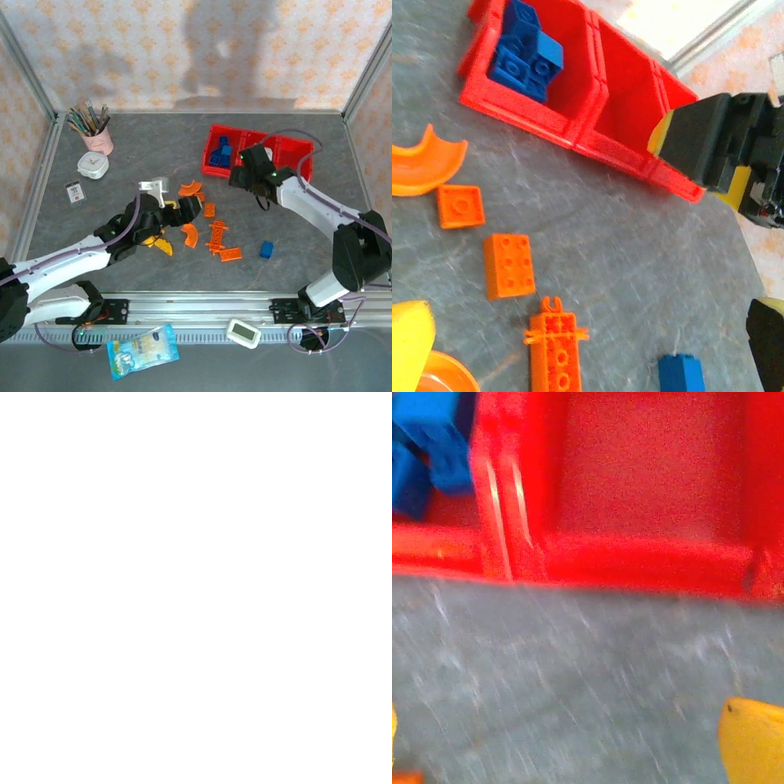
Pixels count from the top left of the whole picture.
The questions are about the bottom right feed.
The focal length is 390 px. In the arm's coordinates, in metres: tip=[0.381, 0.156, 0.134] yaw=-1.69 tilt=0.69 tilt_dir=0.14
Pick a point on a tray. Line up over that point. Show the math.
Tray: at (632, 560)
Going straight down, the gripper lands at: (603, 682)
Gap right in the picture ~ 0.018 m
Gap up in the picture ~ 0.055 m
Picture right, in the arm's axes = (cos(yaw), sin(yaw)) = (cos(-1.69), sin(-1.69)) = (-0.119, -0.993)
Picture up, in the arm's axes = (-sin(yaw), cos(yaw)) = (0.993, -0.119)
Move = gap right * picture right + gap up * picture up = 0.018 * (-0.119, -0.993) + 0.055 * (0.993, -0.119) = (0.052, -0.024) m
Goal = tip + move = (0.381, 0.156) + (0.052, -0.024) = (0.433, 0.132) m
Distance to move = sqrt(0.052**2 + (-0.024)**2) = 0.057 m
Lined up already (within 0.02 m)? 0.057 >= 0.02, so no
